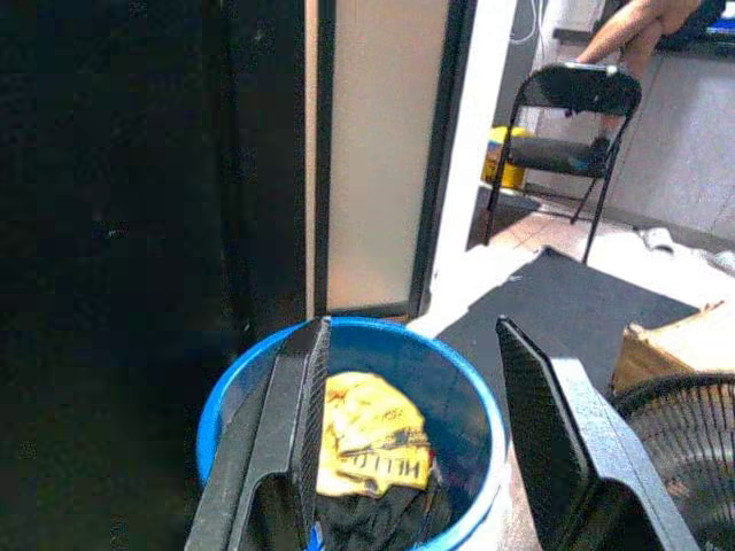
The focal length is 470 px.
[request] How much distance separates the camera from pixel (327,449)? Round it. Spell it out.
[reply] Twenty-three inches
[request] How long would a straight line from pixel (657,456) to pixel (456,224) be? Round it. Spell it out.
[reply] Forty inches
[request] How far back from the lens is pixel (230,83)? Round it. Spell it out.
[reply] Eighteen inches
[request] What's the camera's distance to pixel (95,35)? Round it. Spell it out.
[reply] Thirteen inches
[request] Depth order question: does pixel (485,502) come after pixel (657,456) going away from the camera?
[reply] No
[request] Report the depth value at pixel (456,224). Round it. Spell it out.
[reply] Fifty-six inches
[request] Is it more than 8 inches from the camera to pixel (115,256)?
[reply] Yes
[request] Pixel (327,449) is how far from pixel (95,35)? Round it. Spell it out.
[reply] Nineteen inches
